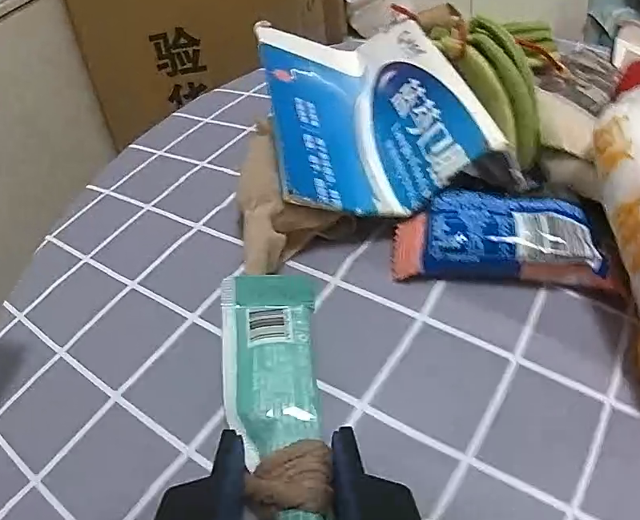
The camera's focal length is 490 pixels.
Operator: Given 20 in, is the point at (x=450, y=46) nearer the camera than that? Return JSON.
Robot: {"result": true}
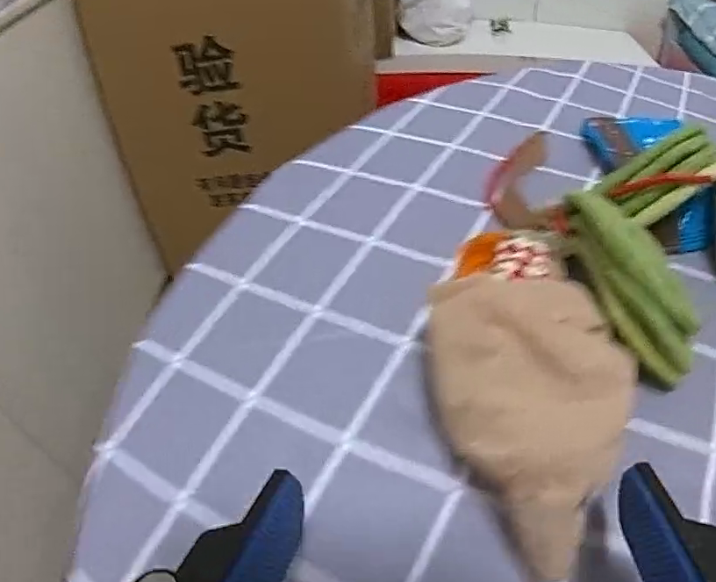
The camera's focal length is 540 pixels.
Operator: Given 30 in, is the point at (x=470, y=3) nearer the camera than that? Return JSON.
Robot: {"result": false}
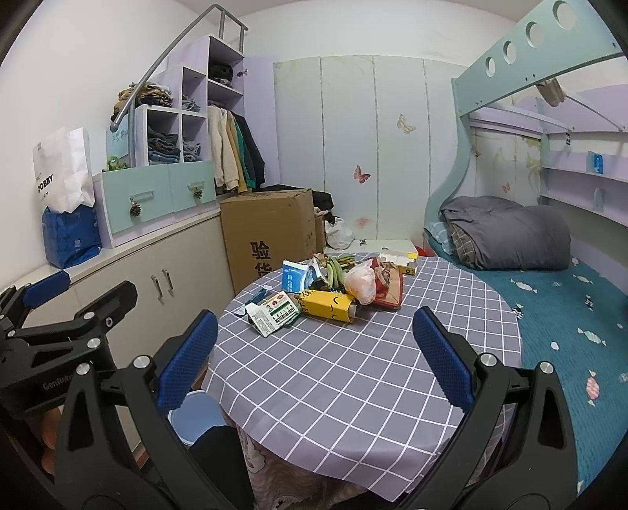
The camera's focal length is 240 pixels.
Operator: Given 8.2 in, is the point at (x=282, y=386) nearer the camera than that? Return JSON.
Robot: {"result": false}
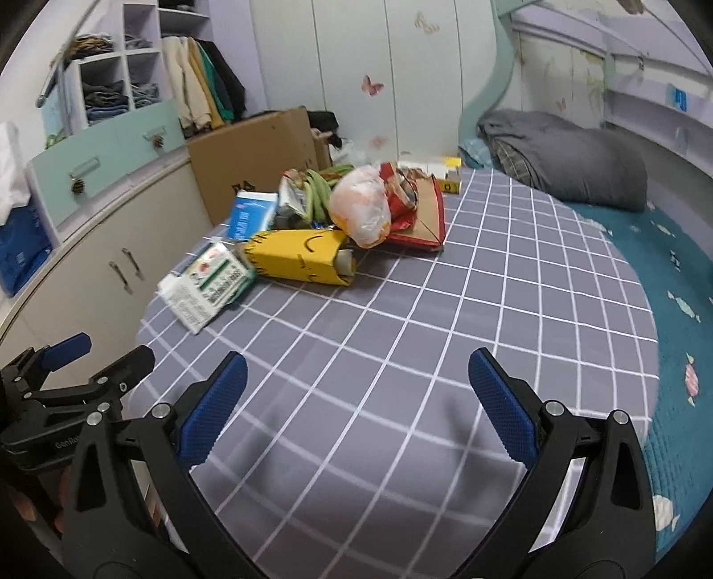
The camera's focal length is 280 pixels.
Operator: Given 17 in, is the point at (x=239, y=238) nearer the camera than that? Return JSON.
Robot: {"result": true}
